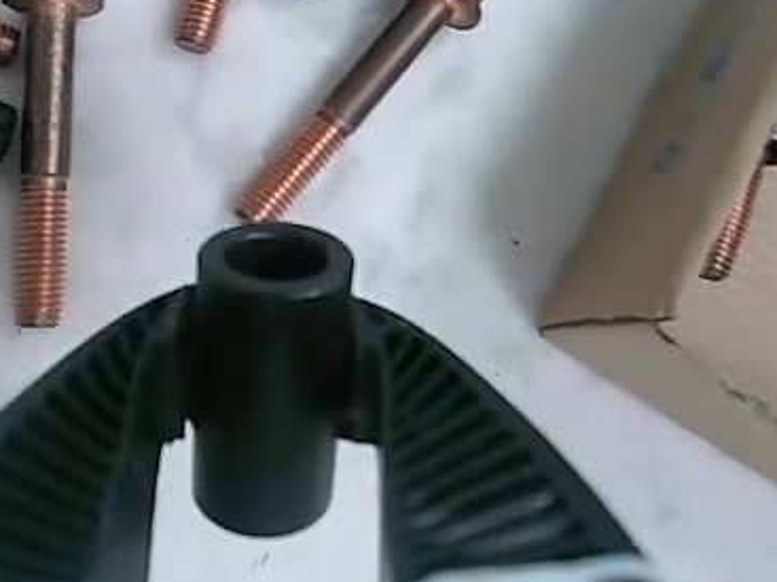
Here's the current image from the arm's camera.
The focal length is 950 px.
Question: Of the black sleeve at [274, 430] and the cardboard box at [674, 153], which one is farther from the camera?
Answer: the cardboard box

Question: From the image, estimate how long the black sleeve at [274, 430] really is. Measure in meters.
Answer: 0.042 m

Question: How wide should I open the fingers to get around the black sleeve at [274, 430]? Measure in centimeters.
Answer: 2.2 cm

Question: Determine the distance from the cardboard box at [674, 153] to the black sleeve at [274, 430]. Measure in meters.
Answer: 0.115 m

